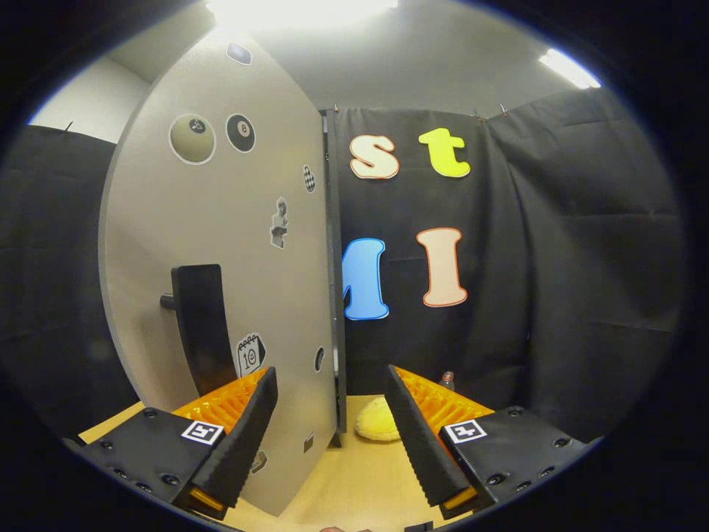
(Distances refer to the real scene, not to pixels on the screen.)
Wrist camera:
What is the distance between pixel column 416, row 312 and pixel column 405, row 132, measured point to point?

Roughly 0.728 m

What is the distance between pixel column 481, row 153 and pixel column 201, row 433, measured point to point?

Roughly 1.026 m

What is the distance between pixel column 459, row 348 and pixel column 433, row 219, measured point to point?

Roughly 0.505 m

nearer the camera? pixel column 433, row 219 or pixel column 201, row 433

Pixel column 201, row 433

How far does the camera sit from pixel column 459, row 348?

Roughly 0.736 m

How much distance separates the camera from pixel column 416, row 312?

Roughly 0.745 m

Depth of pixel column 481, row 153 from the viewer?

Roughly 0.724 m

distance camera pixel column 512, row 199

Roughly 0.681 m

